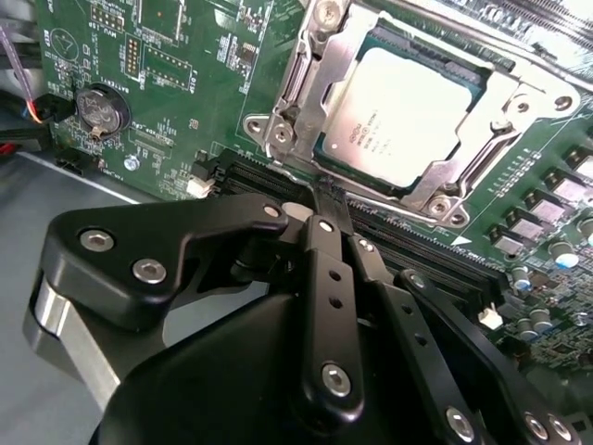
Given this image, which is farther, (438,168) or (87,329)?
(438,168)

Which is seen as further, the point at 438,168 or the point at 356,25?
the point at 438,168

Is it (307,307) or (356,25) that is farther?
(356,25)

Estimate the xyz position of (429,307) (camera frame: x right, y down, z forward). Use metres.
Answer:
(0.040, 0.026, 0.109)

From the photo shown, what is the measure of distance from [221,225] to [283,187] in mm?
66

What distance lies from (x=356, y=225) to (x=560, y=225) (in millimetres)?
82

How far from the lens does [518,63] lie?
114 mm

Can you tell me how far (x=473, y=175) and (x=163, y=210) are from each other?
0.11 m

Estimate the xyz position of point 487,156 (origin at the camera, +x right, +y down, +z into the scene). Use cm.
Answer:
(7.0, -2.3, 13.2)

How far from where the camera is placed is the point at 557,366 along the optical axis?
20.1 centimetres

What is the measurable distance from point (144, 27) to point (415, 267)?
0.498ft

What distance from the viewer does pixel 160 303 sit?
2.76 inches

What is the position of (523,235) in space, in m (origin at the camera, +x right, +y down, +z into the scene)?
(0.091, 0.006, 0.146)

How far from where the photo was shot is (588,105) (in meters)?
0.12

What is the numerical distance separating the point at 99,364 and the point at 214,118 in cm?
11.2

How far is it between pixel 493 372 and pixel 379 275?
4.0cm

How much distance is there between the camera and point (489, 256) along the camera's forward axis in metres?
0.17

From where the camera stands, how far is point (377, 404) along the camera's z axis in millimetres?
73

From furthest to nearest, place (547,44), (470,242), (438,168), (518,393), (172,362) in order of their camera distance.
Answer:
(470,242)
(438,168)
(547,44)
(518,393)
(172,362)

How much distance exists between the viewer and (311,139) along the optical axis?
141mm

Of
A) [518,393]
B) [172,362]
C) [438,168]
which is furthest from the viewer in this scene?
[438,168]

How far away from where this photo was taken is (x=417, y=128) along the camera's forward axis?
0.13m

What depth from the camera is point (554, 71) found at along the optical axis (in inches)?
4.47
